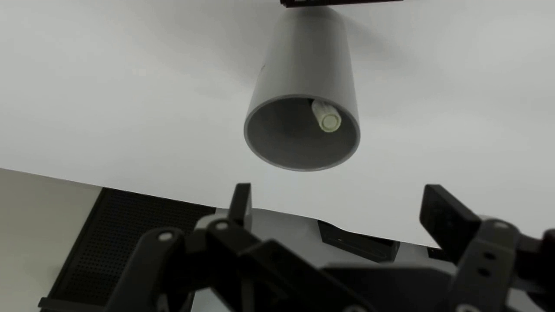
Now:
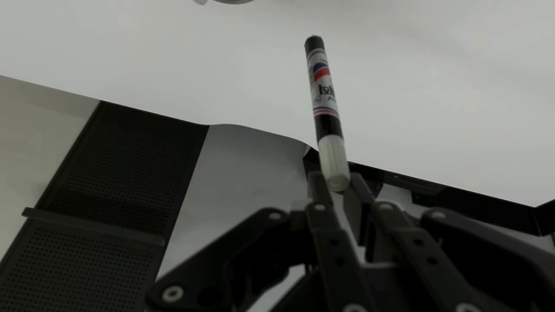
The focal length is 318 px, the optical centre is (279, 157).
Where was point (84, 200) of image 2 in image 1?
[99, 282]
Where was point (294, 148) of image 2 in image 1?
hidden
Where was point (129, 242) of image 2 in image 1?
out of view
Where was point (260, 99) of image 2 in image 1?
[286, 192]
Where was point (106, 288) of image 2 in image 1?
out of view
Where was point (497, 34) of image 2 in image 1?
[526, 148]
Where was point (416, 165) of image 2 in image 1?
hidden
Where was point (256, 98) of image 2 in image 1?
[282, 192]
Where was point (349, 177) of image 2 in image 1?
on the gripper
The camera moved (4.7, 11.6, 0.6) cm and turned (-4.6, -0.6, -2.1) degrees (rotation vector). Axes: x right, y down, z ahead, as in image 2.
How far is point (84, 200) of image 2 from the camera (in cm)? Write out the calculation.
In image 1: (99, 282)
Lens distortion: small
Corrected for the turn = (99, 282) rotated by (4.6, 0.6, 2.1) degrees = (104, 246)
Disparity in y = 246 − 200 = 46 px
Pixels from centre = 246 − 157 = 89 px
Depth = (focal length × move down − pixels from centre × move ahead) / disparity = (318 × 11.6 − 89 × 0.6) / 46 = (3688.8 − 53.4) / 46 = 3635.4 / 46 = 79.0 cm
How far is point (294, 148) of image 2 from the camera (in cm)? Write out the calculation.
In image 1: hidden, so can't triangulate
Depth ≈ 101.9 cm
